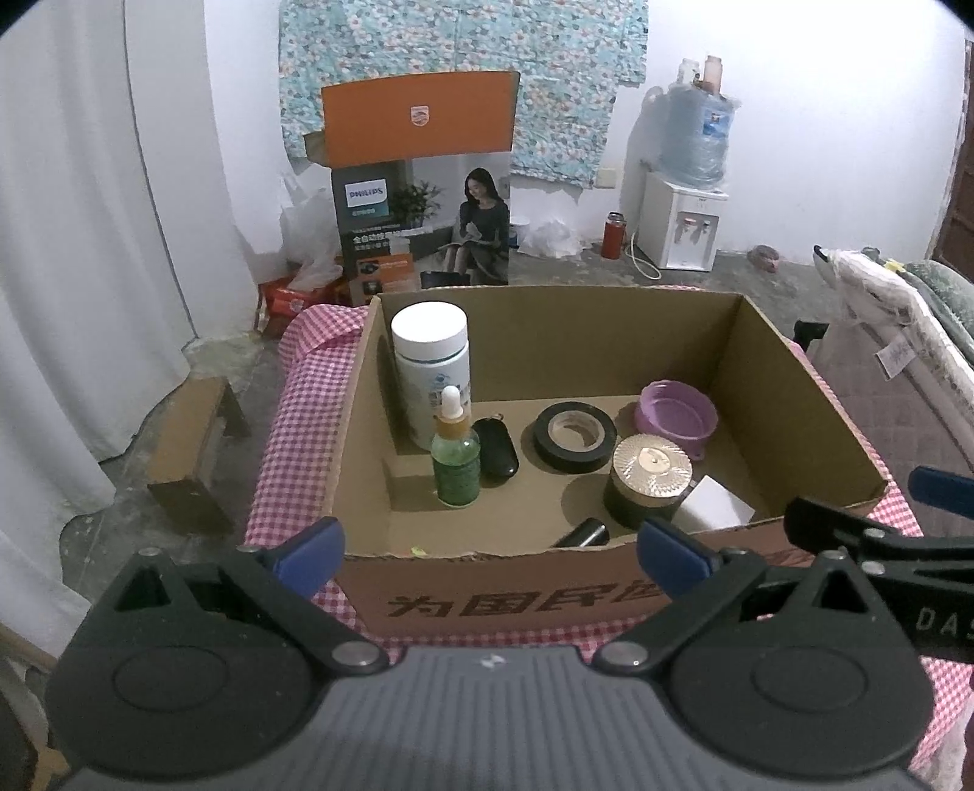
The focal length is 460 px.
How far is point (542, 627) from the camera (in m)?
0.25
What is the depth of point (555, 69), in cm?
129.3
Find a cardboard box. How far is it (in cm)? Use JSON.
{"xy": [542, 344], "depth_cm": 36.9}
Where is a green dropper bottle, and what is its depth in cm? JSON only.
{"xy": [455, 449], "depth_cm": 28.9}
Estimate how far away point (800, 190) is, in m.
1.57
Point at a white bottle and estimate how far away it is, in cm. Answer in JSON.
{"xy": [431, 344], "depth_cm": 29.1}
